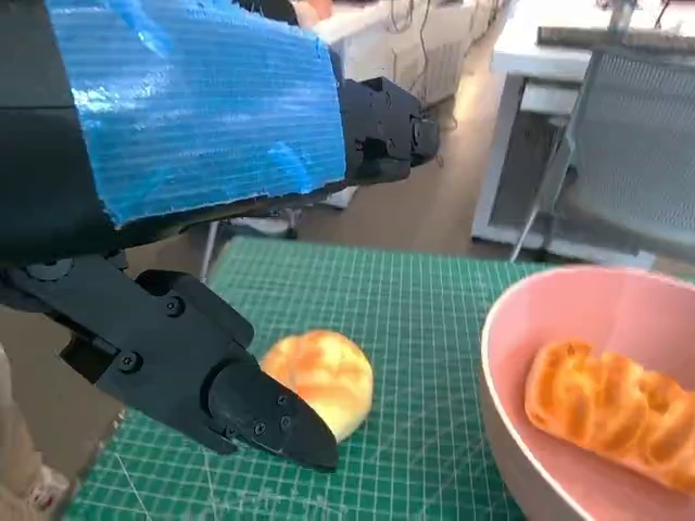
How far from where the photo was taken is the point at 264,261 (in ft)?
1.418

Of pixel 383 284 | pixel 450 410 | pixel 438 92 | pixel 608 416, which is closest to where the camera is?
pixel 608 416

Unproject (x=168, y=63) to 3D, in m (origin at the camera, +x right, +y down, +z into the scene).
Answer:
(-0.024, -0.027, 0.058)

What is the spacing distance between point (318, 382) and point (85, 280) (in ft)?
0.674

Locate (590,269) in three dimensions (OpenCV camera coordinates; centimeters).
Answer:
(16.1, 0.4, 27.8)

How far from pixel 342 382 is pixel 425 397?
0.252ft

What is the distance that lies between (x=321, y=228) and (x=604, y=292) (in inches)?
50.48

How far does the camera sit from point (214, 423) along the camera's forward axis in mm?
88

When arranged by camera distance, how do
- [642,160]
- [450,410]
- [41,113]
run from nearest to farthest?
[41,113]
[450,410]
[642,160]

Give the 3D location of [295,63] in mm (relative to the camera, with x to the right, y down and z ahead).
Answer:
(-9, -35, 73)

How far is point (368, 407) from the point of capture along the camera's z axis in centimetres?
27.7

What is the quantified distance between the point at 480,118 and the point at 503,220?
49.19 inches

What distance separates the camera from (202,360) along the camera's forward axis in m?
0.085

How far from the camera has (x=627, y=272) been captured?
10.89 inches

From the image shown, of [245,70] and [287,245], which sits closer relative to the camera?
[245,70]

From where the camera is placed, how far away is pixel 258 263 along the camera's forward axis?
0.429 metres

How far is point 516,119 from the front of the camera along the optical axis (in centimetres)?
131.3

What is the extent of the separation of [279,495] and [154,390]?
0.674ft

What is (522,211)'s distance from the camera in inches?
57.43

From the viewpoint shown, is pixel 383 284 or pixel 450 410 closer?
pixel 450 410

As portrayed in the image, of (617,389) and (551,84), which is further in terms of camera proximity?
(551,84)

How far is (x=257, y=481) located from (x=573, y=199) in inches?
40.65

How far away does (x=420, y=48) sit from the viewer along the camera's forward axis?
79.37 inches
